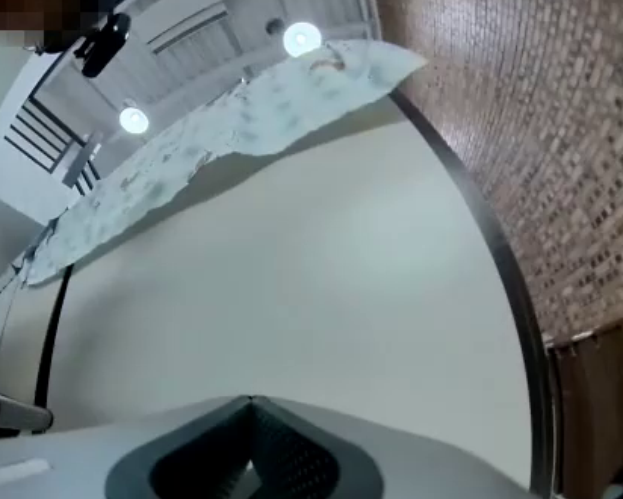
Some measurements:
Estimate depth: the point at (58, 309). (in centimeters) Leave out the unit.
37.3
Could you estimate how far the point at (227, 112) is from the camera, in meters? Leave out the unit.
0.406
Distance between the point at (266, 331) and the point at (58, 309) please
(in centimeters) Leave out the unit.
67.3
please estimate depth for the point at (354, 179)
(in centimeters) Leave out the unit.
27.1
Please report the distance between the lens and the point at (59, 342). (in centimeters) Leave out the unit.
30.8
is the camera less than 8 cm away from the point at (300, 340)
no
